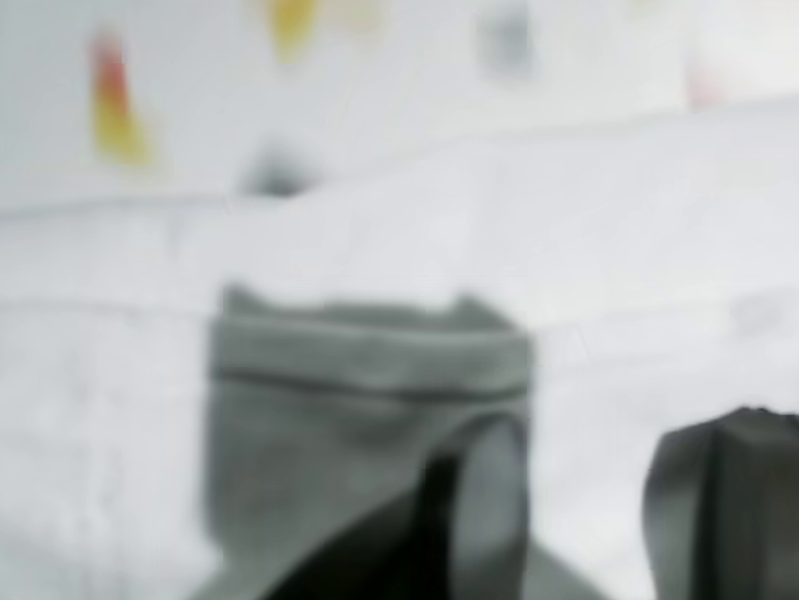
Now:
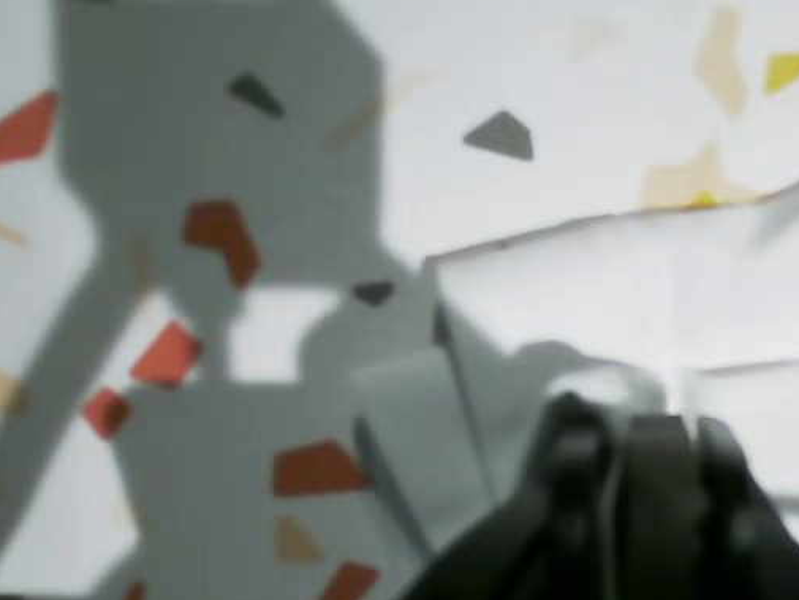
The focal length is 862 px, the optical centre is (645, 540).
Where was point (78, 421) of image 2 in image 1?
out of view
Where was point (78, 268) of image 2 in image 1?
out of view
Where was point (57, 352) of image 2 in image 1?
out of view
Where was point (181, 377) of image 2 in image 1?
out of view
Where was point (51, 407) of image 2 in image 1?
out of view
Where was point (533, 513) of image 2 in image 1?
on the gripper
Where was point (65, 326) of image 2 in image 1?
out of view
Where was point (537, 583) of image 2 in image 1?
on the gripper
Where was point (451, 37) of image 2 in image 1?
out of view
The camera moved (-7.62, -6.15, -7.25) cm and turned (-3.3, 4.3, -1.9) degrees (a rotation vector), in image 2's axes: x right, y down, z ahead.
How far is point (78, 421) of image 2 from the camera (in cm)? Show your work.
In image 1: out of view, so can't triangulate
Estimated depth ~ 12.7 cm
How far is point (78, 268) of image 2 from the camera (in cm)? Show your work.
In image 1: out of view, so can't triangulate
Estimated depth ~ 12.4 cm
